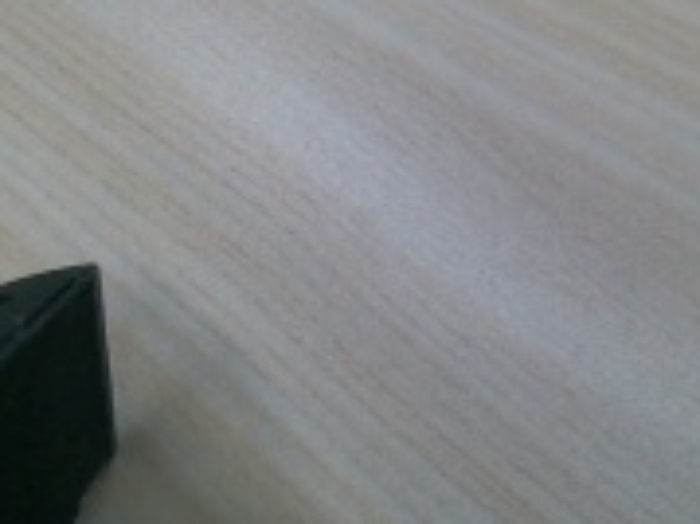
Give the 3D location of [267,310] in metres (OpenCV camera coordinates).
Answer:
(-0.010, 0.006, 0.106)

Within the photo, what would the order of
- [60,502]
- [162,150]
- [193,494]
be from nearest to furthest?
1. [60,502]
2. [193,494]
3. [162,150]

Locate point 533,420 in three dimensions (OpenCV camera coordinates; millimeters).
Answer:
(21, 18, 97)

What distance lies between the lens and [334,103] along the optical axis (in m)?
0.119

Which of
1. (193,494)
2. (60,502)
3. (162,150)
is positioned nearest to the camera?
(60,502)

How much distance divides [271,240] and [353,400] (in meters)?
0.024

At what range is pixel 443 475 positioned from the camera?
0.314ft

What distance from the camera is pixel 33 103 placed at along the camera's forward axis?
0.123 metres

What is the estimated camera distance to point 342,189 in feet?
0.370

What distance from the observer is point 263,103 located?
0.393 feet

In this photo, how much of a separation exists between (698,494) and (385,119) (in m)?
0.062

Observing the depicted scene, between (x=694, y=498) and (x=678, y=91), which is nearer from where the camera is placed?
(x=694, y=498)

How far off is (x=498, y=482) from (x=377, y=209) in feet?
0.124

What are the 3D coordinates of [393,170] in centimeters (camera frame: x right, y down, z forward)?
(0.6, -1.2, 11.3)

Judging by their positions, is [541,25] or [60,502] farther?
[541,25]

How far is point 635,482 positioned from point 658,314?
0.068 feet

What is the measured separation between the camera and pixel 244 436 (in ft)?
0.328

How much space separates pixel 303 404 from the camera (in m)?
0.101

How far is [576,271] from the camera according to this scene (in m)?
0.105

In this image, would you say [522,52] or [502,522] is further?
[522,52]

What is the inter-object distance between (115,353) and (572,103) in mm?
68

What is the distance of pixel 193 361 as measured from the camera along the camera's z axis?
0.104 m
